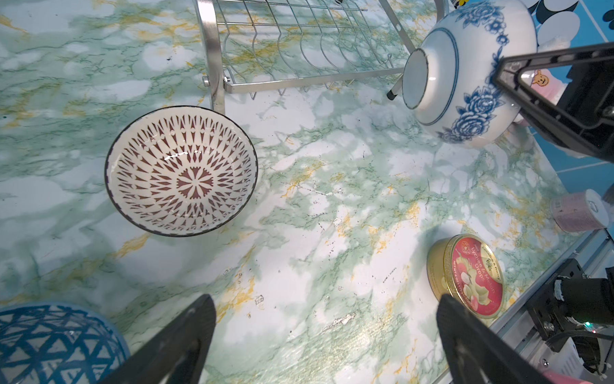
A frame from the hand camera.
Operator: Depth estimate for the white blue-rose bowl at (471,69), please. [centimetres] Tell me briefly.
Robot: 15.4 cm.
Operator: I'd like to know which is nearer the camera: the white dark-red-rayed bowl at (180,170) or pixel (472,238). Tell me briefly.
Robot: Should be the white dark-red-rayed bowl at (180,170).
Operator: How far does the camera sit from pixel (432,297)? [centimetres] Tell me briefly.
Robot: Depth: 31.2 cm.
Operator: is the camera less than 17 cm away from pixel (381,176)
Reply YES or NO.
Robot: NO
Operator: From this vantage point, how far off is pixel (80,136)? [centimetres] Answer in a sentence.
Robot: It's about 23.9 cm away.
